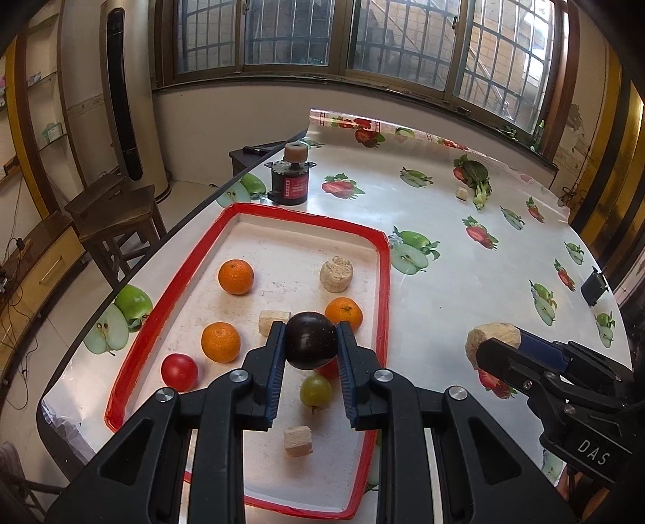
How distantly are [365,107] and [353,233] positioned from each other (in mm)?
1148

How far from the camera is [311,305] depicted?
248 mm

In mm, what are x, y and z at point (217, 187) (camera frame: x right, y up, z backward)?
(-733, 609, -1811)

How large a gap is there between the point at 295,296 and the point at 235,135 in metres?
1.562

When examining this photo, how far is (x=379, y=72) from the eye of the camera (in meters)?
1.083

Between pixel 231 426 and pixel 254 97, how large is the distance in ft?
5.266

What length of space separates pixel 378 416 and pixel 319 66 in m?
1.572

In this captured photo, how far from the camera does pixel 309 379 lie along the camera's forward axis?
6.99 inches

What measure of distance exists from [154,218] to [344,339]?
3.717ft

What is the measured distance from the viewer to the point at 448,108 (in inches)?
36.91

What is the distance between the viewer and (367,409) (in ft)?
0.223

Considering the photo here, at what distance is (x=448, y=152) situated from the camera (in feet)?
1.682

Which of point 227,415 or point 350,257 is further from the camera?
point 350,257

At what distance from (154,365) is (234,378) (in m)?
0.169

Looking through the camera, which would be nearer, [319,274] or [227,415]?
[227,415]

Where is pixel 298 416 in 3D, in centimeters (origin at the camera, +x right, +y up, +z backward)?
(-0.9, -12.2, -17.3)

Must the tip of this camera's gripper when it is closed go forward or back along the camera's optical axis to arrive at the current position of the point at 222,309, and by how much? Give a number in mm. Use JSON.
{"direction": "forward", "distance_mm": 105}

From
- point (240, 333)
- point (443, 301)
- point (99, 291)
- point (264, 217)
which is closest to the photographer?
point (240, 333)

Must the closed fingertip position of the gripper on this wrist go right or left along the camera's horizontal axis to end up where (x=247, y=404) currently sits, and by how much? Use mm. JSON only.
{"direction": "left", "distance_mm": 21}

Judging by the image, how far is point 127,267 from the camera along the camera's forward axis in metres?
1.110

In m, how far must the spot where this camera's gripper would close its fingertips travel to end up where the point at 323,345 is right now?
0.021

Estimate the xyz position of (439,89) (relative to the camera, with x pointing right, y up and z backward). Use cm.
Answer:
(72.6, 98.1, -99.2)

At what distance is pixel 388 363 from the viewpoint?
0.211 m

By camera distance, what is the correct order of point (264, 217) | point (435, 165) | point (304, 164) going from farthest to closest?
1. point (435, 165)
2. point (304, 164)
3. point (264, 217)

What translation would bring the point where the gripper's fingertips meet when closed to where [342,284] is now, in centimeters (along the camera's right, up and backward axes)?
(3.3, 1.5, -11.5)

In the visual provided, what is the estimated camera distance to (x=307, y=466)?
144 millimetres

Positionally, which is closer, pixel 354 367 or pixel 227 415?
pixel 227 415
